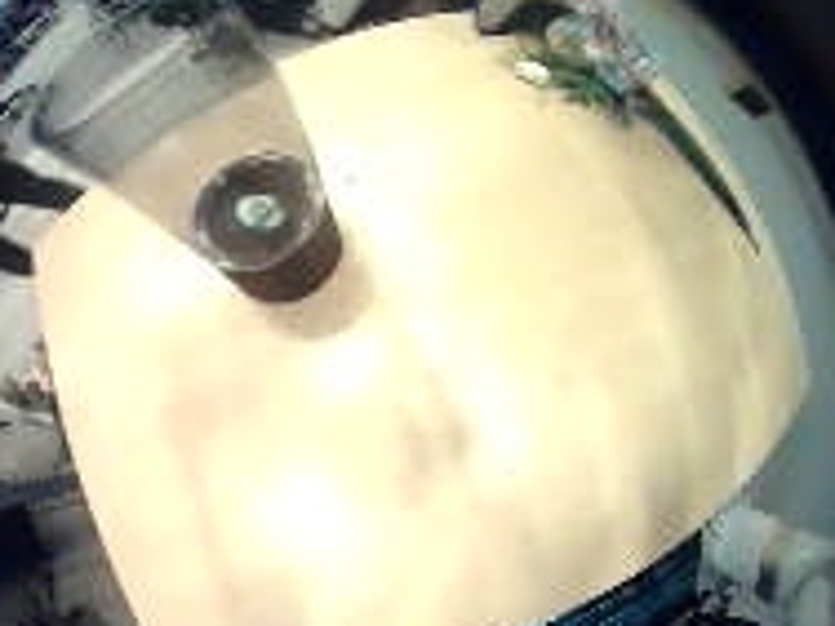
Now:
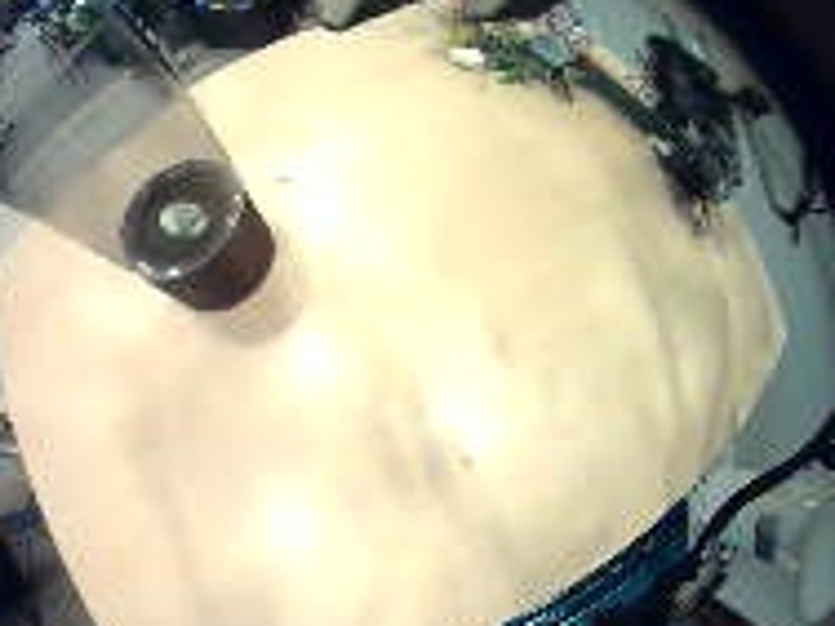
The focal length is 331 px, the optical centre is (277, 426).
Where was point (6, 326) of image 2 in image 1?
[54, 291]
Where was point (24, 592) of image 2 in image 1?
[41, 558]
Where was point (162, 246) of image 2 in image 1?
[235, 236]
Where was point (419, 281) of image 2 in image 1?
[477, 293]
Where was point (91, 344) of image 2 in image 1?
[143, 323]
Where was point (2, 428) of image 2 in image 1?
[33, 397]
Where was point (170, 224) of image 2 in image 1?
[246, 214]
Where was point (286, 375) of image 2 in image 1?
[340, 372]
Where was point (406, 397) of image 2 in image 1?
[454, 405]
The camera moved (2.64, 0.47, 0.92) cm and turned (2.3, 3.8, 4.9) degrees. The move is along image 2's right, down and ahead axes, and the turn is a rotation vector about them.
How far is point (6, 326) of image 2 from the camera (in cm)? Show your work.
In image 1: (54, 291)
Lens distortion: too large to triangulate
Depth by eye ≈ 40.4 cm
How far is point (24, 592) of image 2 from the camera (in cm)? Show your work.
In image 1: (41, 558)
Lens distortion: too large to triangulate
Depth by eye ≈ 149.8 cm
